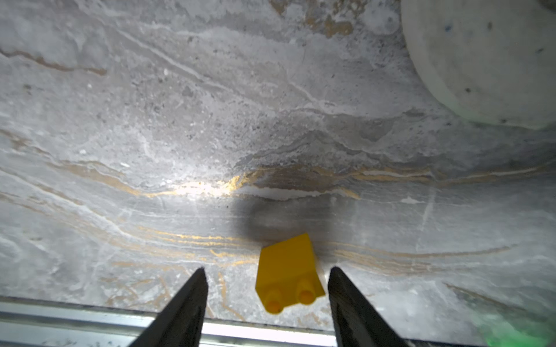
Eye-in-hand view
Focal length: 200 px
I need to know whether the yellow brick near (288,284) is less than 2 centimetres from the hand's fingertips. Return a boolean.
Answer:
True
